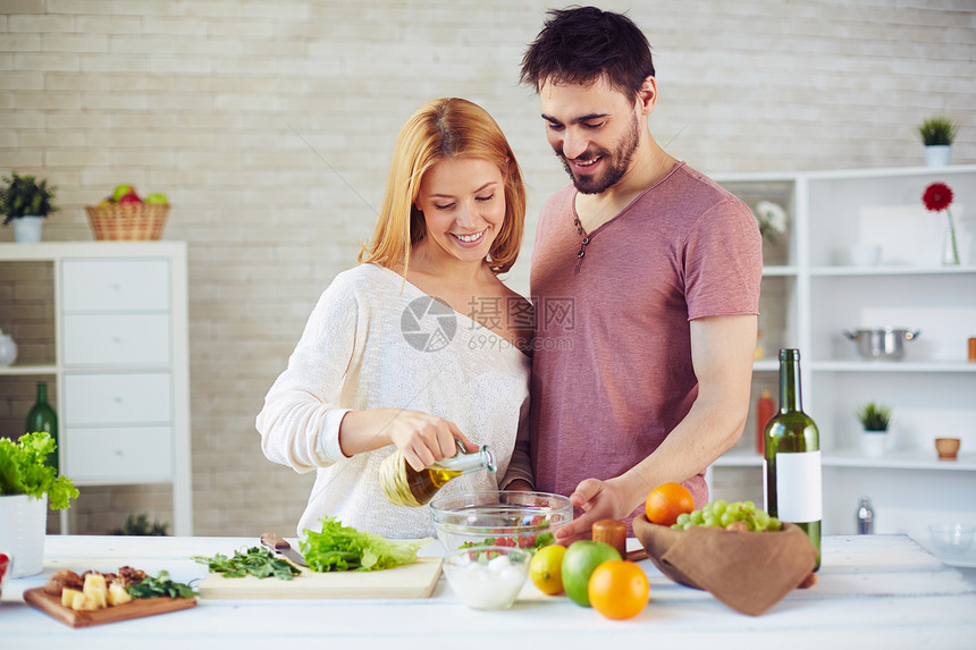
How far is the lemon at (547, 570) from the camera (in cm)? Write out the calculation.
Edge pixels: (550, 544), (550, 595)
Actual size ≈ 7.4 cm
Size in pixels = 595 − 544 = 51 px
Focal length ≈ 860 px
Distance = focal length × actual size / size in pixels = 860 × 7.4 / 51 = 124.8 cm
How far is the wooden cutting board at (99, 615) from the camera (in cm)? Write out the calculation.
Edge pixels: (23, 594), (196, 606)
Actual size ≈ 24.4 cm
Size in pixels = √((196 − 23)² + (606 − 594)²) = 173 px
Distance = focal length × actual size / size in pixels = 860 × 24.4 / 173 = 121.3 cm
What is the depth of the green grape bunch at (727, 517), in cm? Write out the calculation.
Edge pixels: (676, 519), (781, 522)
Actual size ≈ 15.2 cm
Size in pixels = √((781 − 676)² + (522 − 519)²) = 105 px
Distance = focal length × actual size / size in pixels = 860 × 15.2 / 105 = 124.5 cm
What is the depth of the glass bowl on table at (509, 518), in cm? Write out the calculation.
Edge pixels: (432, 523), (572, 517)
Actual size ≈ 24.0 cm
Size in pixels = √((572 − 432)² + (523 − 517)²) = 140 px
Distance = focal length × actual size / size in pixels = 860 × 24.0 / 140 = 147.4 cm
